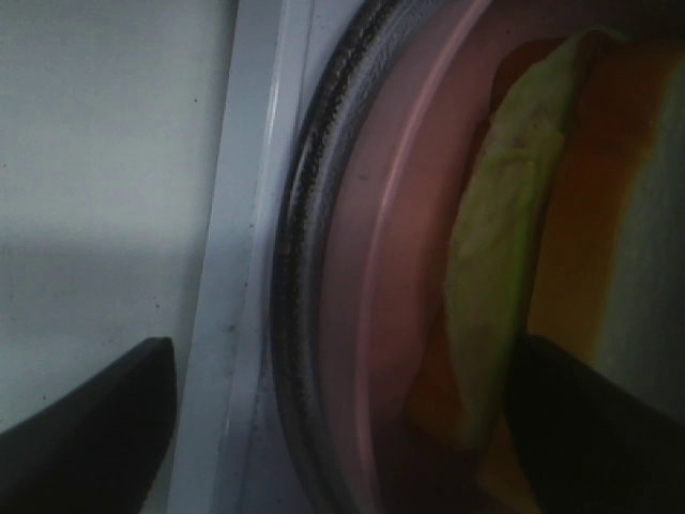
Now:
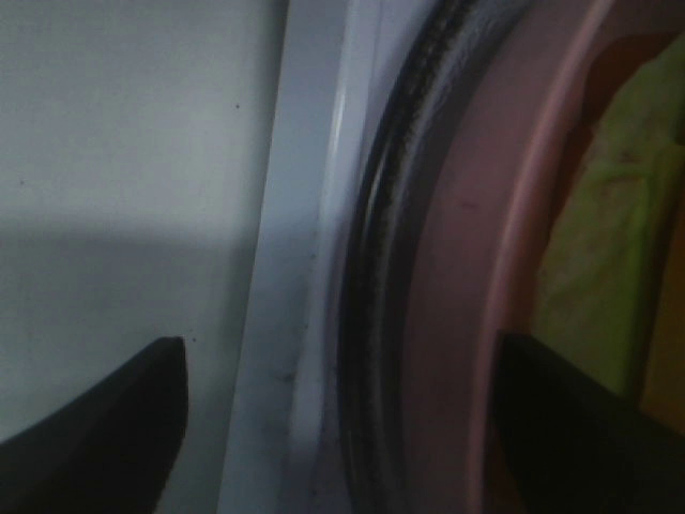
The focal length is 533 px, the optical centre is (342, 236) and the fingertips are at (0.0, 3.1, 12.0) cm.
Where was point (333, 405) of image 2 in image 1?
[268, 354]
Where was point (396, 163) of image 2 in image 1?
[321, 147]
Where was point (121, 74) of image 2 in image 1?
[92, 71]
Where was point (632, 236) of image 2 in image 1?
[520, 209]
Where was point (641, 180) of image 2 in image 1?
[529, 162]
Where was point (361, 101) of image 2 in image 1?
[292, 94]
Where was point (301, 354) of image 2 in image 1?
[241, 308]
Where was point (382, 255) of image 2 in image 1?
[308, 224]
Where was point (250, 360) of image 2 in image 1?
[202, 318]
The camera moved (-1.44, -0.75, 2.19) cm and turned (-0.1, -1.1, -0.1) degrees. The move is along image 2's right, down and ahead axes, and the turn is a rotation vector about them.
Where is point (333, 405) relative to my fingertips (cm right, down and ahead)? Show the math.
Same point in image 1: (268, 354)
Lens distortion: small
With the camera's turn undone = (268, 354) rotated by (0.1, 1.1, 0.1) degrees = (278, 353)
Shift in x = 278 - 333 = -55 px
Pixels from centre = 278 - 342 = -64 px
Depth = (focal length * move right - pixels from centre * move ahead) / shift = (533 * (-1.44) - (-64) * 2.19) / (-55) = (-767.52 - (-140.16)) / (-55) = -627.36 / (-55) = 11.4 cm
Right of the camera = (x - centre x) * depth / focal length = (333 - 342) * 11.4 / 533 = -0.2 cm
Down from the camera = (y - centre y) * depth / focal length = (405 - 236) * 11.4 / 533 = 3.6 cm
Offset = (right, down, depth) - fingertips = (-0.2, 3.6, 11.4) - (0.0, 3.1, 12.0) = (-0.2, 0.5, -0.6) cm
Between the fingers? yes
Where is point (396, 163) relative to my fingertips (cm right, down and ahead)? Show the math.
Same point in image 1: (321, 147)
Lens distortion: small
With the camera's turn undone = (321, 147) rotated by (0.1, 1.1, 0.1) degrees = (331, 146)
Shift in x = 331 - 396 = -65 px
Pixels from centre = 331 - 342 = -11 px
Depth = (focal length * move right - pixels from centre * move ahead) / shift = (533 * (-1.44) - (-11) * 2.19) / (-65) = (-767.52 - (-24.09)) / (-65) = -743.43 / (-65) = 11.4 cm
Right of the camera = (x - centre x) * depth / focal length = (396 - 342) * 11.4 / 533 = 1.2 cm
Down from the camera = (y - centre y) * depth / focal length = (163 - 236) * 11.4 / 533 = -1.6 cm
Offset = (right, down, depth) - fingertips = (1.2, -1.6, 11.4) - (0.0, 3.1, 12.0) = (1.2, -4.7, -0.6) cm
Between the fingers? no
